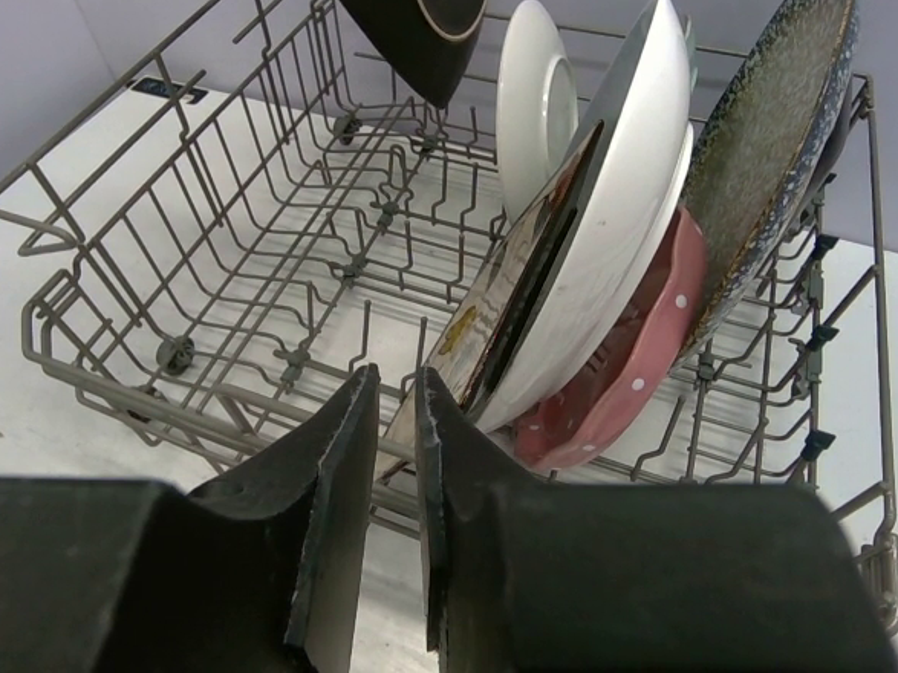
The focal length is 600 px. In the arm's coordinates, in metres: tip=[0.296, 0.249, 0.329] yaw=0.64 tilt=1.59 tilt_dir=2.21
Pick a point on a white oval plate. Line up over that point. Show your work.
White oval plate: pixel (640, 106)
Spot straight below the gripper: (440, 645)
Error right in the picture ≈ 0.080 m
Error up in the picture ≈ 0.099 m
Picture right, in the arm's axes = (cos(yaw), sin(yaw)) = (cos(0.64), sin(0.64)) = (0.802, 0.597)
Picture up, in the arm's axes = (-sin(yaw), cos(yaw)) = (-0.597, 0.802)
Move = error right · picture right + error up · picture up = 0.080 · (0.802, 0.597) + 0.099 · (-0.597, 0.802) = (0.005, 0.127) m
Target = tip + move = (0.296, 0.249) + (0.005, 0.127) = (0.301, 0.376) m
Distance to move = √(0.005² + 0.127²) = 0.127 m
Lined up before the move (within 0.02 m)? 0.127 ≥ 0.02, so no
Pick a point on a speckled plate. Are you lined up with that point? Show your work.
Speckled plate: pixel (773, 121)
Spot straight below the gripper: (440, 645)
Error right in the picture ≈ 0.210 m
Error up in the picture ≈ 0.234 m
Picture right, in the arm's axes = (cos(yaw), sin(yaw)) = (cos(0.64), sin(0.64)) = (0.802, 0.597)
Picture up, in the arm's axes = (-sin(yaw), cos(yaw)) = (-0.597, 0.802)
Move = error right · picture right + error up · picture up = 0.210 · (0.802, 0.597) + 0.234 · (-0.597, 0.802) = (0.029, 0.313) m
Target = tip + move = (0.296, 0.249) + (0.029, 0.313) = (0.325, 0.562) m
Distance to move = √(0.029² + 0.313²) = 0.314 m
Lined up (within 0.02 m)? 0.314 ≥ 0.02, so no
